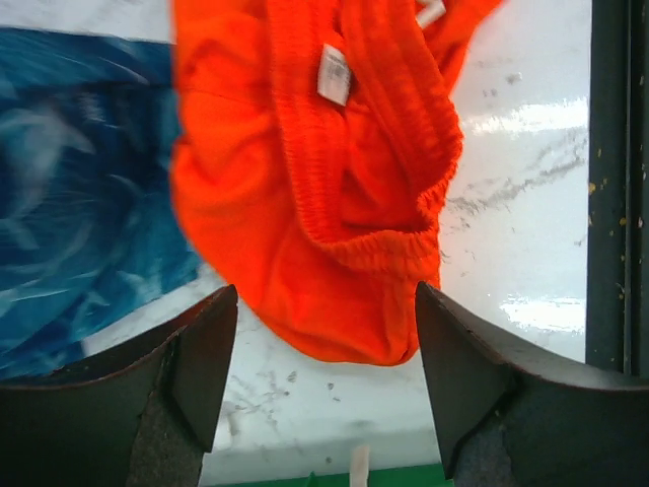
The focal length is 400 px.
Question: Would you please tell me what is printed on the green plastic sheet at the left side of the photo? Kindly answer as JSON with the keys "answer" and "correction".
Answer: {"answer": null, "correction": "The plastic sheet at the left is blue, not green, and no print can be made out on it."}

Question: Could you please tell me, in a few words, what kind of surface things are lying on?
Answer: A scuffed, shiny white surface

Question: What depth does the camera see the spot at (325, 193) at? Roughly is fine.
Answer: ~10 in

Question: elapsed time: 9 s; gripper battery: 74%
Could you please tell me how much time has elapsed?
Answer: The elapsed time is 9 seconds.

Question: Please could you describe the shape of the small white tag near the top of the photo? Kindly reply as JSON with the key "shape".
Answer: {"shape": "roughly rectangular"}

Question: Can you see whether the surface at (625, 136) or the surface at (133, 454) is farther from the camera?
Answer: the surface at (625, 136)

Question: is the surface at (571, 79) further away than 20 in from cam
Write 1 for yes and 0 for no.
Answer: 0

